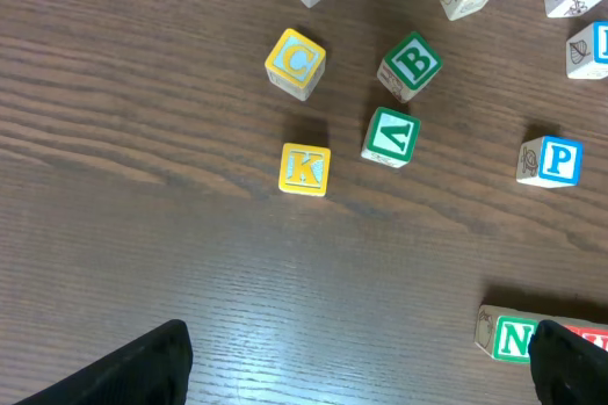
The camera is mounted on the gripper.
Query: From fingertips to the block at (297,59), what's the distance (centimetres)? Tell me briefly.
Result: The block at (297,59) sits 19.8 cm from the gripper's fingertips.
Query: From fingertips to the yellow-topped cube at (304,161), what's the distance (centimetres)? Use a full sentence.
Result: The yellow-topped cube at (304,161) sits 16.1 cm from the gripper's fingertips.
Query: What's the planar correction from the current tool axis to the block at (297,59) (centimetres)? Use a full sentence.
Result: It's 3.8 cm left and 5.2 cm up in the gripper's frame.
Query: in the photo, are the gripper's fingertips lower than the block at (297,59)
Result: Yes.
